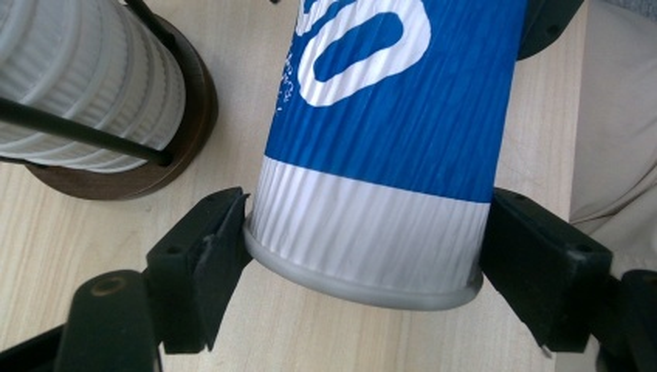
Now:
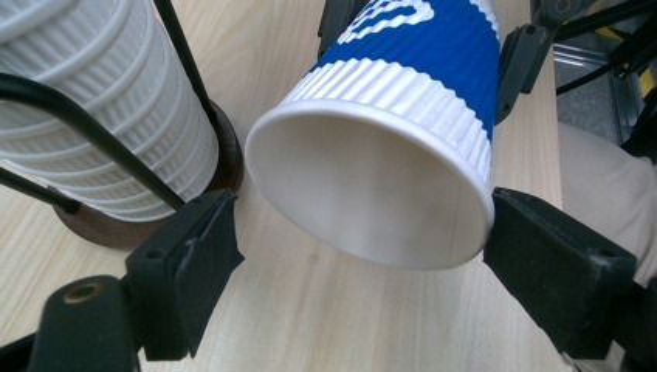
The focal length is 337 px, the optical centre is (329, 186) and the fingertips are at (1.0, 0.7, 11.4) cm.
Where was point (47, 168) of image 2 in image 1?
out of view
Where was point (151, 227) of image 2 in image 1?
[128, 176]
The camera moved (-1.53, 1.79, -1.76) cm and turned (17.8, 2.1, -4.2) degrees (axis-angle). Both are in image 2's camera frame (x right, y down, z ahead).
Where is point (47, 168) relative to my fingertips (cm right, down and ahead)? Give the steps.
In image 1: out of view, so can't triangulate
Depth ≈ 12.2 cm
Right of the camera = (x - centre x) × depth / focal length = (47 - 329) × 12.2 / 337 = -10.2 cm
Down from the camera = (y - centre y) × depth / focal length = (168 - 186) × 12.2 / 337 = -0.7 cm
From the fingertips = (right, down, depth) - fingertips = (-10.2, -0.7, 12.2) - (1.0, 0.7, 11.4) = (-11.2, -1.4, 0.8) cm
Would the fingertips close on that exact spot? no
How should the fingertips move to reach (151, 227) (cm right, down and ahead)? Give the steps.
In image 1: (128, 176)
Lens distortion: small
With the camera's turn undone = (128, 176) rotated by (-17.8, -2.1, 4.2) degrees = (101, 268)
Disparity in x = 101 - 151 = -50 px
Pixels from centre = 101 - 329 = -228 px
Depth = (focal length × move right - pixels from centre × move ahead) / disparity = (337 × (-1.53) - (-228) × (-1.76)) / (-50) = (-515.61 - 401.28) / (-50) = -916.89 / (-50) = 18.3 cm
Right of the camera = (x - centre x) × depth / focal length = (151 - 329) × 18.3 / 337 = -9.7 cm
Down from the camera = (y - centre y) × depth / focal length = (227 - 186) × 18.3 / 337 = 2.2 cm
From the fingertips = (right, down, depth) - fingertips = (-9.7, 2.2, 18.3) - (1.0, 0.7, 11.4) = (-10.7, 1.5, 6.9) cm
Would the fingertips close on that exact spot? no
